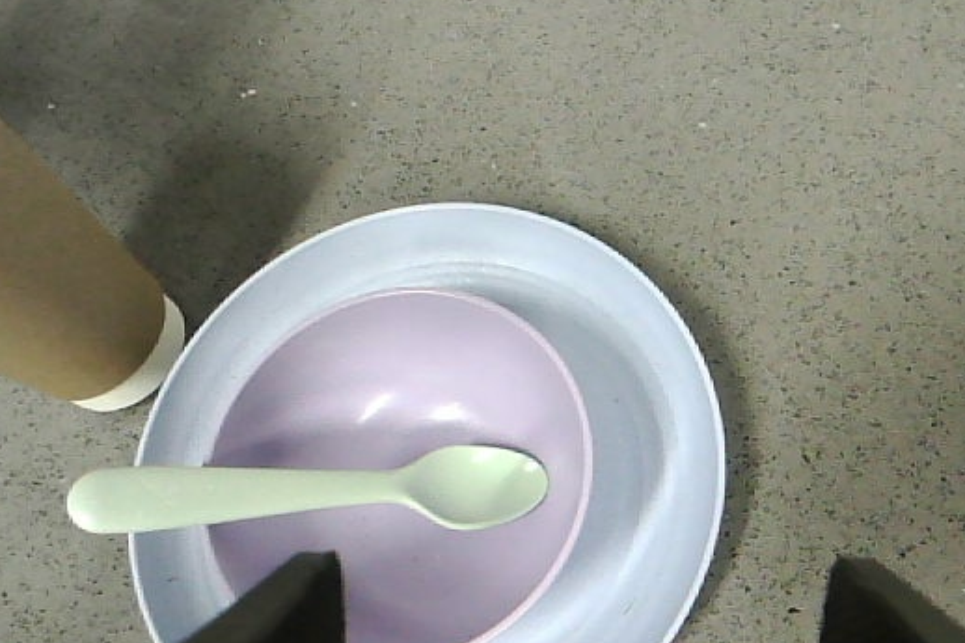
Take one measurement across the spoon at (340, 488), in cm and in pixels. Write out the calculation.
True span ~ 15.1 cm
Opposite edges: (69, 491), (546, 486)
Span in the image = sqrt((546 - 69)**2 + (491 - 486)**2) = 477 px
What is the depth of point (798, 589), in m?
0.328
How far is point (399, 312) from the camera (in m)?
0.342
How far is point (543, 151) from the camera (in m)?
0.421
